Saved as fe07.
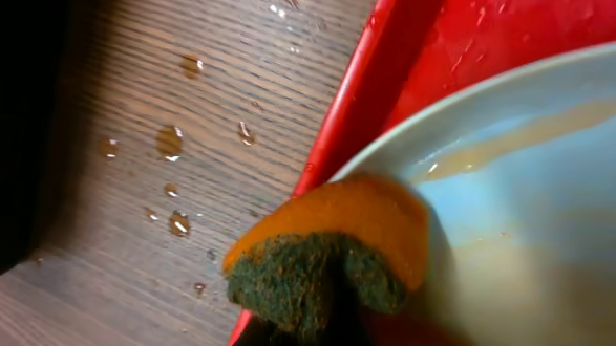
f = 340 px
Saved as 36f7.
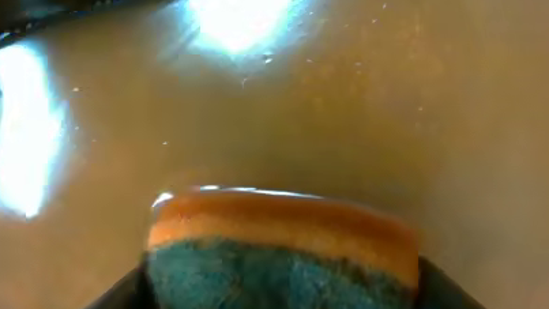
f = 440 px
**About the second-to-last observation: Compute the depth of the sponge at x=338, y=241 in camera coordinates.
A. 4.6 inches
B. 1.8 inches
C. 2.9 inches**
C

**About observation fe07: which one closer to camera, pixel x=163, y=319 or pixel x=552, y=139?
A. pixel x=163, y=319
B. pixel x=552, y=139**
B

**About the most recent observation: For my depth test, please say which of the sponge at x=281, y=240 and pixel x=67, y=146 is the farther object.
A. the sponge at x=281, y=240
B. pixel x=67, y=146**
B

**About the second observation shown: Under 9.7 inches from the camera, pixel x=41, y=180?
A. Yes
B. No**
A

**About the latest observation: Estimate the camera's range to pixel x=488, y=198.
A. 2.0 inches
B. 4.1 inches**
B

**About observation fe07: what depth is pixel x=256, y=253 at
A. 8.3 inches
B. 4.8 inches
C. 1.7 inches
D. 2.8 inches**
D

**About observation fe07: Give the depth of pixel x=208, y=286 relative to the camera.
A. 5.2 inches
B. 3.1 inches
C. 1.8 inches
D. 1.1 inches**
A

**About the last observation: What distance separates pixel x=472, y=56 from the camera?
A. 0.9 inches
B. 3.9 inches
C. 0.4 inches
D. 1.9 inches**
B

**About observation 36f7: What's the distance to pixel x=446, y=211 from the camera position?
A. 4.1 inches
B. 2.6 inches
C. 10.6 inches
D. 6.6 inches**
A

